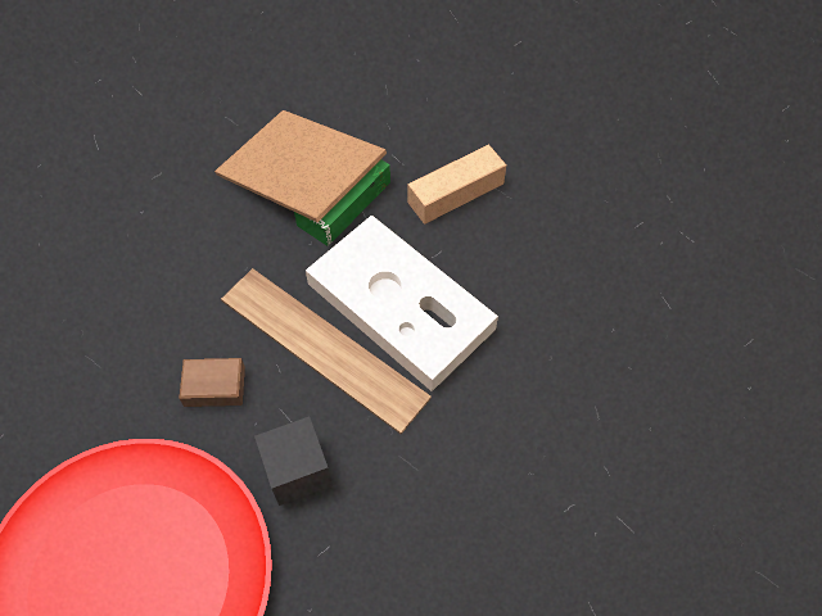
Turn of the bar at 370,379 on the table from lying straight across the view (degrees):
38
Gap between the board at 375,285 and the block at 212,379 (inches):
3
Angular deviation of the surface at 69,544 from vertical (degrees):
90
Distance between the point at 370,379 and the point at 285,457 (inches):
3
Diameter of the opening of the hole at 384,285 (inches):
1
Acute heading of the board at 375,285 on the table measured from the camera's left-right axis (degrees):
44
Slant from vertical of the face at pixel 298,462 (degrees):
90
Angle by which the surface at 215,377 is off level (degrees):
0
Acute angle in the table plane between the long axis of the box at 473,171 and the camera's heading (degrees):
58
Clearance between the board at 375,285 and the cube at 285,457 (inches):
3
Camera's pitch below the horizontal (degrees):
61
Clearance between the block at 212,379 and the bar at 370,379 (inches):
1
